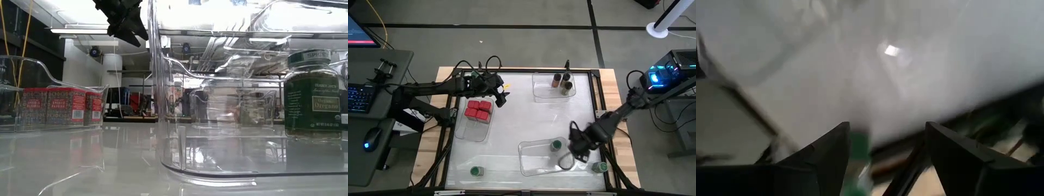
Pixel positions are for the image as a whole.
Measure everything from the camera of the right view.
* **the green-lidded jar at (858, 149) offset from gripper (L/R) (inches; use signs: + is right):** -1.2
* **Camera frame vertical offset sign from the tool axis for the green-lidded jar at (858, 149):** down
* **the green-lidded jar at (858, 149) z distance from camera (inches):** 9.6
